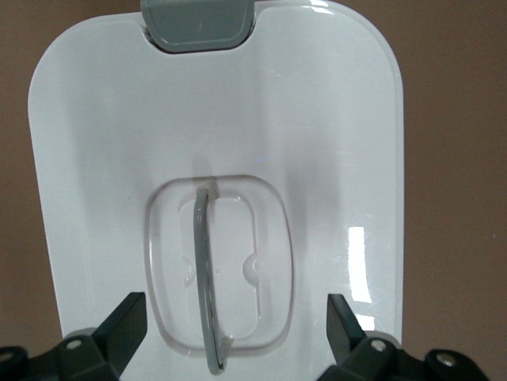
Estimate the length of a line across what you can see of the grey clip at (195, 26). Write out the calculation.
True span ≈ 6.1 cm
Edge pixels: (146, 26), (252, 26)
Span in pixels = 252 - 146 = 106 px
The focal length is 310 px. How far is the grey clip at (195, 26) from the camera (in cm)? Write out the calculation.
Distance from the camera = focal length × true span / span in pixels = 310 × 6.1 / 106 = 17.8 cm
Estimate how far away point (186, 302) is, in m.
0.216
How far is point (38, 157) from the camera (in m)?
0.195
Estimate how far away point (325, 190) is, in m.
0.189
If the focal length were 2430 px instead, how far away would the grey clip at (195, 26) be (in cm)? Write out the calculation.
Distance from the camera = focal length × true span / span in pixels = 2430 × 6.1 / 106 = 139.8 cm
